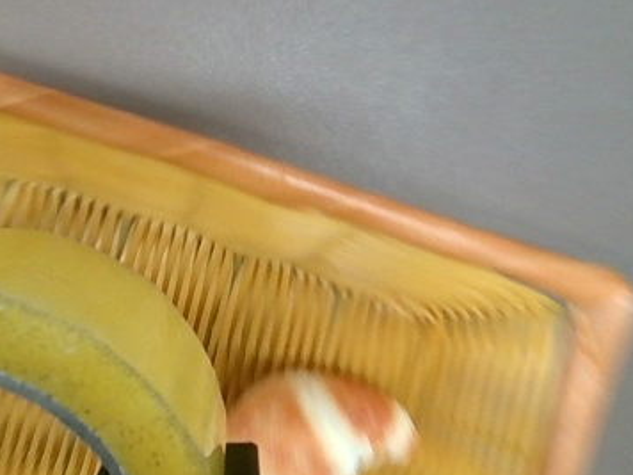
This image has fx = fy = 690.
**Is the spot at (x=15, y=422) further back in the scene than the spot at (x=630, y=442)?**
No.

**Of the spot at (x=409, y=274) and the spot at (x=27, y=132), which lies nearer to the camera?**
The spot at (x=27, y=132).

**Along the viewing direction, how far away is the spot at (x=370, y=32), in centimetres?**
25.9 cm.

